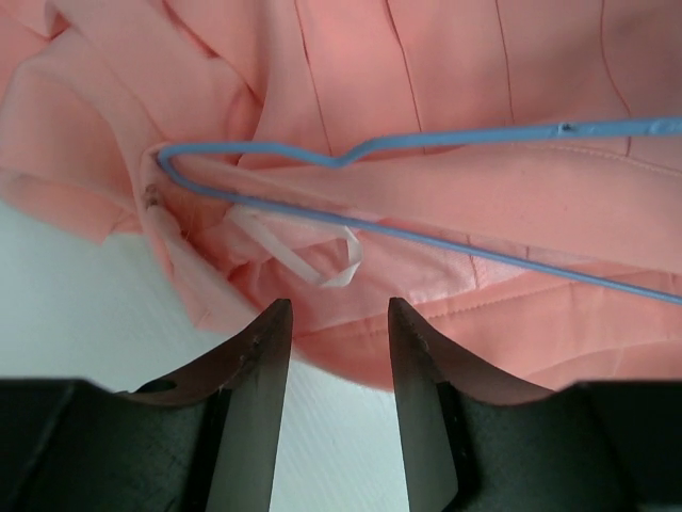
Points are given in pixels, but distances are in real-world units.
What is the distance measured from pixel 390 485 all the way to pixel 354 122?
203 millimetres

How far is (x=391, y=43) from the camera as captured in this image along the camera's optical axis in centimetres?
17.5

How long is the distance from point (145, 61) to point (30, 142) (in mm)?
51

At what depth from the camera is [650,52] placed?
0.554 ft

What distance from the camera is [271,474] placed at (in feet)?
0.36

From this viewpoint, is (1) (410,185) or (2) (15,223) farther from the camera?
(2) (15,223)

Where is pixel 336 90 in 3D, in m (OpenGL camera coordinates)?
(-0.004, 0.070, -0.172)

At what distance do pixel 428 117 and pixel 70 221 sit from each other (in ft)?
0.54

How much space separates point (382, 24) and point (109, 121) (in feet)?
0.38

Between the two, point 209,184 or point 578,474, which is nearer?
point 578,474

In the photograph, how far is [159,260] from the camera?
18.2 cm

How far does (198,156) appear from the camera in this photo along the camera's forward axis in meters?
0.16

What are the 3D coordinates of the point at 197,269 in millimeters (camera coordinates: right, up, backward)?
(-59, -4, -168)

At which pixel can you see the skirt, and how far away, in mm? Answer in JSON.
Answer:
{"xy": [426, 64], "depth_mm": 177}

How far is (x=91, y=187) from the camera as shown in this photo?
0.551 ft

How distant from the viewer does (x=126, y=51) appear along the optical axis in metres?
0.15

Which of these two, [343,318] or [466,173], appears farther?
[343,318]

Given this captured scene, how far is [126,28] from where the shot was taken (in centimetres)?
14.9
